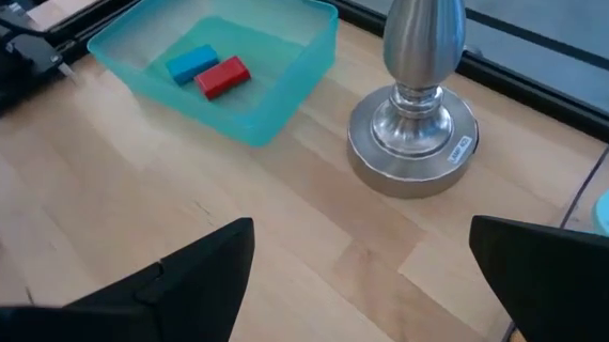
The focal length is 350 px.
The gripper should steer clear of the red plug block at (227, 74). Does that mean moving down or up in the image?
1. up
2. down
2. down

Is the light-blue plug block at (199, 59) currently to the left of your hand?
1. Yes
2. No
1. Yes

As the camera sees it, how much left or right, up or down, and forward or back does the red plug block at (227, 74) need to travel to get to the light-blue plug block at (199, 59)?
1. 43 millimeters right, then 25 millimeters up, then 20 millimeters forward
2. 43 millimeters left, then 25 millimeters up, then 20 millimeters forward
3. 43 millimeters left, then 25 millimeters down, then 20 millimeters forward
4. 43 millimeters right, then 25 millimeters down, then 20 millimeters forward
2. 43 millimeters left, then 25 millimeters up, then 20 millimeters forward

